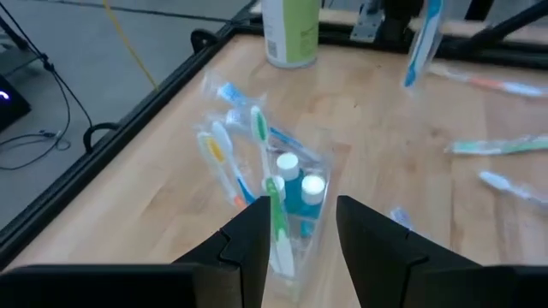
(1) Q: how far are the fingertips from the toothbrush located at (259, 127)? (Unit: centimeters)
Solution: 15.0
